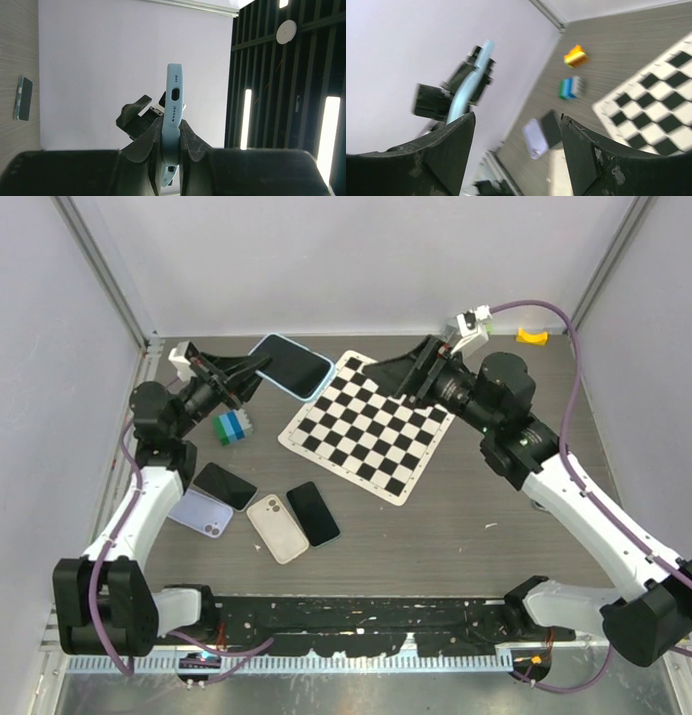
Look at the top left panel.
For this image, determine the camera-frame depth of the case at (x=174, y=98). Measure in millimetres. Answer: 128 mm.
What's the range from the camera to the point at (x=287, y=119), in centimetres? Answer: 192.9 cm.
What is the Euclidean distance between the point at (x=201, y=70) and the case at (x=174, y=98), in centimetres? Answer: 85.1 cm.
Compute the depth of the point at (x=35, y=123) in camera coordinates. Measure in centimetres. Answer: 70.1 cm.
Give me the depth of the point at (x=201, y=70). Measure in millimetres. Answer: 952 mm.
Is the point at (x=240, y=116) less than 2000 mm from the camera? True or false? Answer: False.
